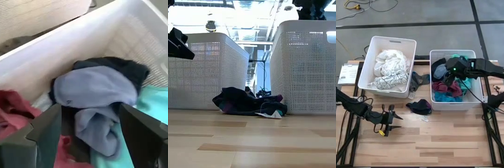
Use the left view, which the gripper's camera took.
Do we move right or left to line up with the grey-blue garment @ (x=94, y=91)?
right
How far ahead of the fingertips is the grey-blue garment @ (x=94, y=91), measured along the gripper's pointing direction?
around 9.8 centimetres
